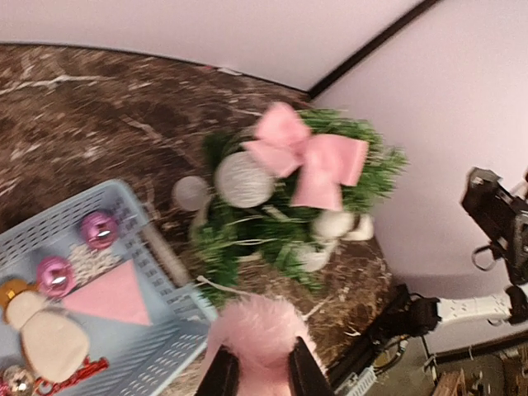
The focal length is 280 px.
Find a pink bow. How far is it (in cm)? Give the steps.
Location: (331, 158)
Edges: (257, 139), (353, 185)
Size in the image = √((353 - 257)² + (185 - 139)²) = 106 px
True size ≈ 9.0 cm
Depth = focal length × true size / size in the image = 280 × 9.0 / 106 = 23.8 cm
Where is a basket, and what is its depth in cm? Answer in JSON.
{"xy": [147, 356], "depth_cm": 29.5}
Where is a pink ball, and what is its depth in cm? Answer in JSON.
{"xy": [100, 230], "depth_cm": 29.8}
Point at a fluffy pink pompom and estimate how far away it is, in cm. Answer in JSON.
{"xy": [259, 327], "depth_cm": 8.3}
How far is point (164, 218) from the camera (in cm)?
40.2
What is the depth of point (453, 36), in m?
0.595
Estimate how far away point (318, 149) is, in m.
0.236
